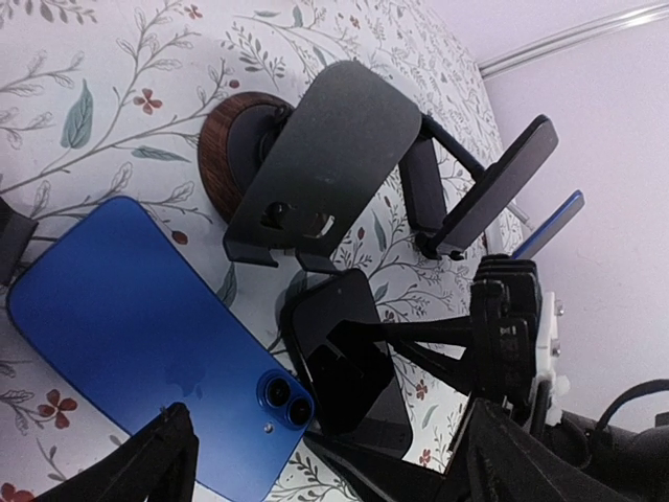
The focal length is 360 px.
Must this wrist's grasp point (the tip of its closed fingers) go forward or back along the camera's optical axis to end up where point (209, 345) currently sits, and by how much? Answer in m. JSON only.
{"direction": "forward", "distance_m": 0.050}

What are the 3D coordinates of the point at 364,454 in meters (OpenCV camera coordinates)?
(0.016, 0.098, 0.148)

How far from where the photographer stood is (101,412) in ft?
0.343

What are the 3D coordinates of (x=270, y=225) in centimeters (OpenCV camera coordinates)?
(-2.9, -1.0, 16.8)

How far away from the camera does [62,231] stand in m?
0.111

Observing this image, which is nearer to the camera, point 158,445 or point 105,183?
point 158,445

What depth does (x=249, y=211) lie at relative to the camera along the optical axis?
0.154m

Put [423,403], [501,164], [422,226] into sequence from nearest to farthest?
[501,164] < [423,403] < [422,226]

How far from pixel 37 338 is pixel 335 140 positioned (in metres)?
0.142

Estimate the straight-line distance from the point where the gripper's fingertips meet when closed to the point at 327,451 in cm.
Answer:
8.2

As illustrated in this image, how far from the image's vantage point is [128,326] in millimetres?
120

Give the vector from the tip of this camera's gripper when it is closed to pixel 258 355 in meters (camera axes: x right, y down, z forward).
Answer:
(-0.035, 0.000, 0.068)

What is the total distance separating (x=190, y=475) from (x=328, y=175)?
0.133 meters

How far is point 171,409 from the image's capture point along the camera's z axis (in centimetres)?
8.4

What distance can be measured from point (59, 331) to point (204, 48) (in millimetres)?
165

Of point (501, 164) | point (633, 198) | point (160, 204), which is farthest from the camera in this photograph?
point (633, 198)

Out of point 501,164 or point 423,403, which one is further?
point 423,403

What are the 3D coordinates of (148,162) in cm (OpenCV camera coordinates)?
(-8.2, -3.8, 14.4)

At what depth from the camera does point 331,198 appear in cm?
17.3

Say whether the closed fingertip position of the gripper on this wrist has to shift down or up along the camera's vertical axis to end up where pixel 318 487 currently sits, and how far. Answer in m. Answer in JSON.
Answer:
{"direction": "down", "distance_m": 0.089}

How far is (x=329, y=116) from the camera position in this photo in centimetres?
14.0

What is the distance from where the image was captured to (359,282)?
22.1cm

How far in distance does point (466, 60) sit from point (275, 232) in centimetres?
67.9

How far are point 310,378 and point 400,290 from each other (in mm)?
117

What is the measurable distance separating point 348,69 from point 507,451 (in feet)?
0.450

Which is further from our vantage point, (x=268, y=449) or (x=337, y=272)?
(x=337, y=272)

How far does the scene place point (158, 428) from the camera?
2.96 inches
